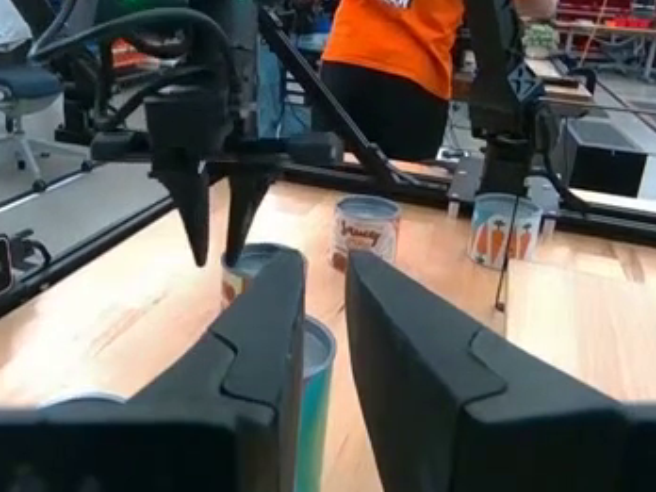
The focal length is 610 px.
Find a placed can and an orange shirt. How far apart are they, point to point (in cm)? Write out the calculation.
Placed can: pixel (364, 215), depth ≈ 56.0 cm
Orange shirt: pixel (398, 17), depth ≈ 123.4 cm
Offset across the image ≈ 40.3 cm
Depth offset = 123.4 - 56.0 = 67.4 cm
Straight-line distance = √(offset across the image² + depth offset²) = √(40.3² + 67.4²) = 78.5 cm
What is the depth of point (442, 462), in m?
0.065
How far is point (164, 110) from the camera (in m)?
0.383
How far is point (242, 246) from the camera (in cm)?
43.9
